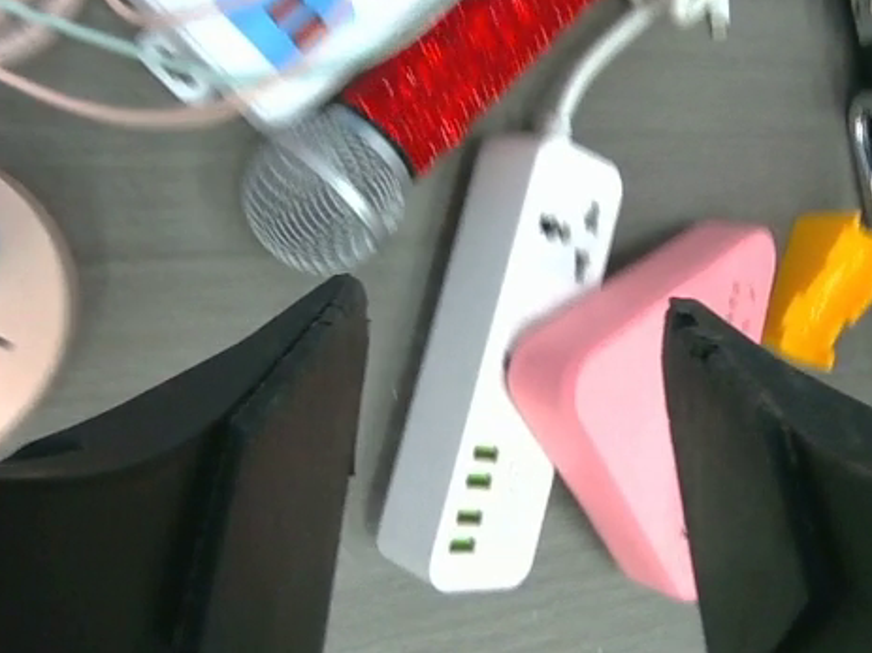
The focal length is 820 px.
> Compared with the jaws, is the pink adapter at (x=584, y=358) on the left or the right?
Right.
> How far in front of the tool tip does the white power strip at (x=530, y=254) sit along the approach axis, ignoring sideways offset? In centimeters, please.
Something like 9.1 centimeters.
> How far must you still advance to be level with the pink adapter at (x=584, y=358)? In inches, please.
The pink adapter at (x=584, y=358): 2.0 inches.
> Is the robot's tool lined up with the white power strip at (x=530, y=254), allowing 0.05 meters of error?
No
